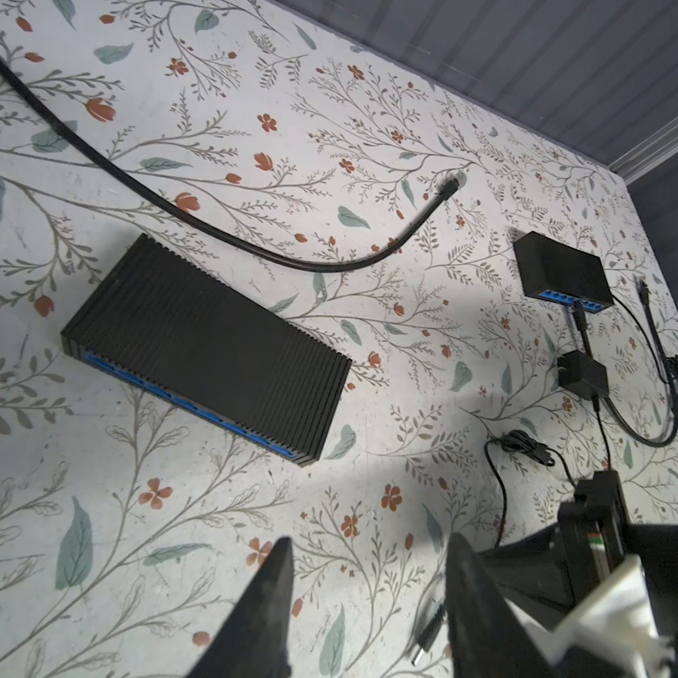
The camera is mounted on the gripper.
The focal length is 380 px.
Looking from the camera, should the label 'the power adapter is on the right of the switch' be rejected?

no

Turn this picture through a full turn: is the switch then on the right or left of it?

left

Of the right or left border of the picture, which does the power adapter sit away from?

left

